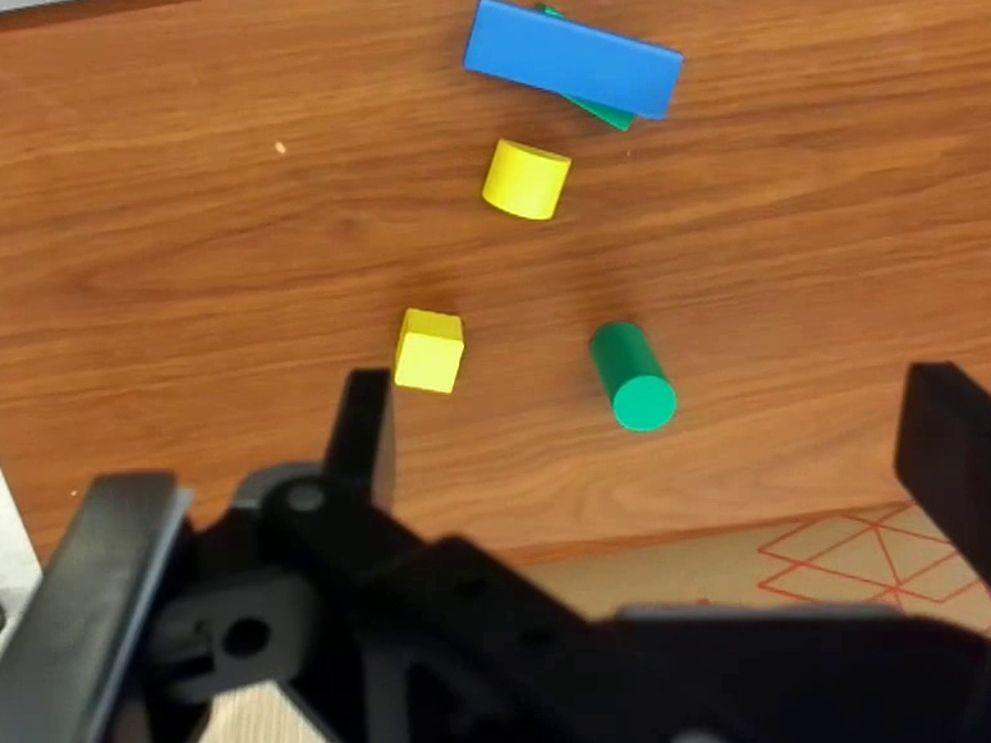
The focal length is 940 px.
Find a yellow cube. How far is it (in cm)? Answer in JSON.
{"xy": [434, 334], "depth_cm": 44.4}
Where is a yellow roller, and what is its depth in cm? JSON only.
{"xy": [524, 170], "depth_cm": 42.9}
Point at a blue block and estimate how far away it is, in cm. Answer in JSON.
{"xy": [530, 49], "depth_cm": 38.1}
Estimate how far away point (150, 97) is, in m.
0.433
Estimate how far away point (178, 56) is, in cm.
42.6
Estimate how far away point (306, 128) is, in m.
0.441
